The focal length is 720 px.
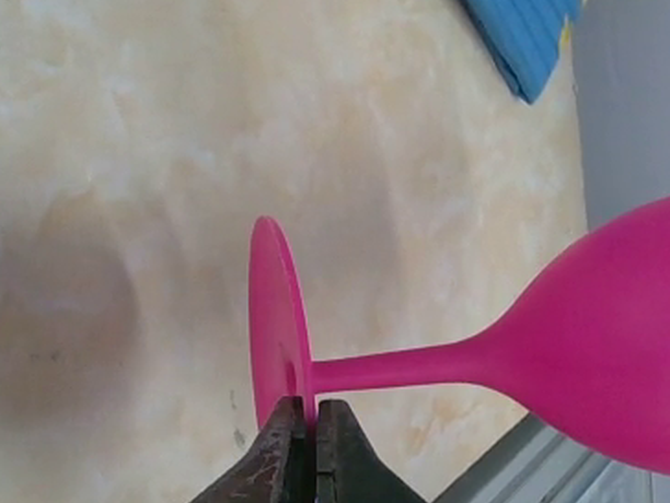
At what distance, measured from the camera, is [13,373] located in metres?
0.190

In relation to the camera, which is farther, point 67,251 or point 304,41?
point 304,41

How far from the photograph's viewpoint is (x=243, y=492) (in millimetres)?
95

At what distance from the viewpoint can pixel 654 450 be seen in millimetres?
139

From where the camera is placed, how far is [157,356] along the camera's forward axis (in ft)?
0.728

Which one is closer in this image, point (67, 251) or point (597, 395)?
point (597, 395)

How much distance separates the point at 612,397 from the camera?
0.457 ft

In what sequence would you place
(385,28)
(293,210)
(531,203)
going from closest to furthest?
(293,210) → (385,28) → (531,203)

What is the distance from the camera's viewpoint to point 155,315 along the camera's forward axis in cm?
22.1

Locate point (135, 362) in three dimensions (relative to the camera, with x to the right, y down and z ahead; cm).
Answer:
(-6.0, 3.4, 21.6)

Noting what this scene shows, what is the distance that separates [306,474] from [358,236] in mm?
183

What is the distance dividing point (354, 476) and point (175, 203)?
0.144 m

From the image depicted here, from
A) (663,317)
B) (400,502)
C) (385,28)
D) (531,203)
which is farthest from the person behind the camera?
(531,203)

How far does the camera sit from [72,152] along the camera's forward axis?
0.203 meters

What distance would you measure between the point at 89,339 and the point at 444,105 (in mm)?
195

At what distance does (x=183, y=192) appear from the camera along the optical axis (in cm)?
22.9

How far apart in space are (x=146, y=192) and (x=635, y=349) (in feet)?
0.480

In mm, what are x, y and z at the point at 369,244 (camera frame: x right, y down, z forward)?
(14, -2, 295)

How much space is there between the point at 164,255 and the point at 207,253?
16 millimetres

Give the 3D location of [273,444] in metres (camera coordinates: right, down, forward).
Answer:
(-0.010, 0.032, 0.117)

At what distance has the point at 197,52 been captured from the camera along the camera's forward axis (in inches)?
9.22

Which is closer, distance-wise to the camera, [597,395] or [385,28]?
[597,395]

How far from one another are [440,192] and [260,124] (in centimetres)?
10.7
